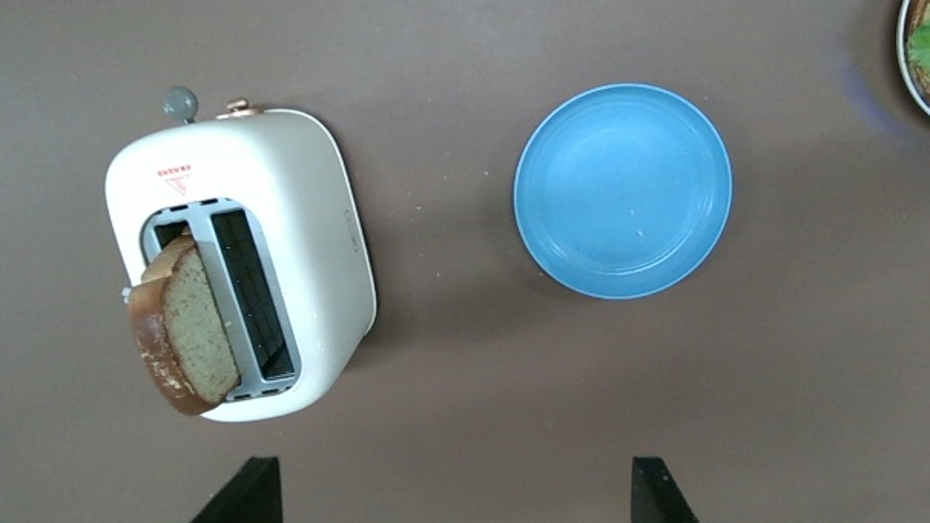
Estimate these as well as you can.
Input: After spinning the image a full circle, would the toaster lie right or left of centre?
A: right B: left
Output: B
Input: If the toaster were slid straight up to the top edge of the photo, would it still be in the left half?
A: no B: yes
Output: B
